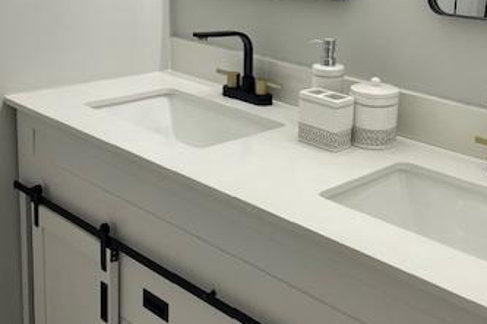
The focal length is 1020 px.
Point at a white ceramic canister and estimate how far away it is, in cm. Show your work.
Location: (375, 114)
Edges: (373, 148), (376, 78)
Span in the image = √((376 - 373)² + (148 - 78)²) = 70 px
Actual span ≈ 12.8 cm
Distance from the camera = focal length · actual span / span in the image = 1020 · 12.8 / 70 = 186.5 cm
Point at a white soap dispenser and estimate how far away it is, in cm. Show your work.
Location: (328, 67)
Edges: (325, 40), (331, 89)
Span in the image = √((331 - 325)² + (89 - 40)²) = 49 px
Actual span ≈ 9.5 cm
Distance from the camera = focal length · actual span / span in the image = 1020 · 9.5 / 49 = 197.8 cm
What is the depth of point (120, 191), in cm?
186.7
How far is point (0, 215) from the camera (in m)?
2.141
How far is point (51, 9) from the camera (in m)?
2.154
